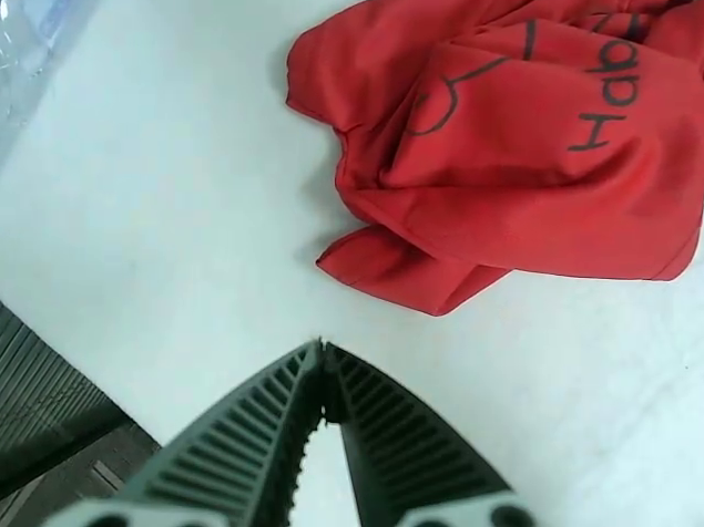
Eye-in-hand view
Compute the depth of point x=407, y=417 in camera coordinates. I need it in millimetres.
98 millimetres.
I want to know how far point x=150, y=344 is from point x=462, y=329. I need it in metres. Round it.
I get 0.17 metres.
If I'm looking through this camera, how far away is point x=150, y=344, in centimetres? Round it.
Its depth is about 28 centimetres.
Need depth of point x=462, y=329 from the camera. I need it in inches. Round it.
Point x=462, y=329 sits about 10 inches away.
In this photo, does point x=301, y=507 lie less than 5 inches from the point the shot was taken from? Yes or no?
no
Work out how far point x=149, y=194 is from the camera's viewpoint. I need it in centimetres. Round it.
About 27 centimetres.
